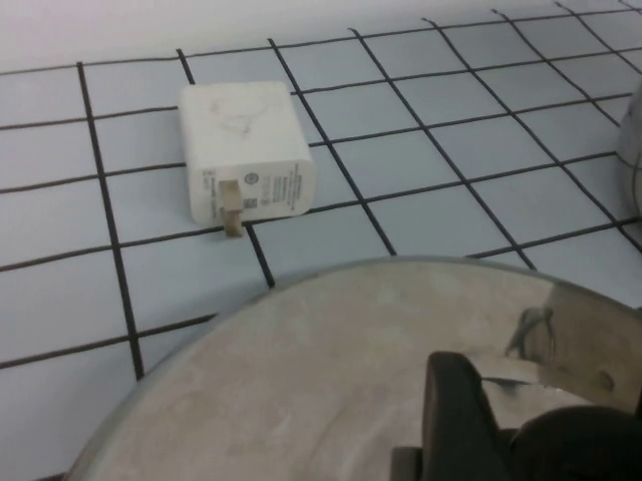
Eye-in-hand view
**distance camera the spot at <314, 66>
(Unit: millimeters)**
330 mm

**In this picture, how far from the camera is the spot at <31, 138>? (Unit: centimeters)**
26.1 cm

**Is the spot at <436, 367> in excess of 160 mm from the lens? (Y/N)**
N

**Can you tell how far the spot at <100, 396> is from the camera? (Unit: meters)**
0.174 m

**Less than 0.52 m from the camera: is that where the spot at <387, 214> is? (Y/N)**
Y

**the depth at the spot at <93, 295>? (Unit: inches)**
7.9 in

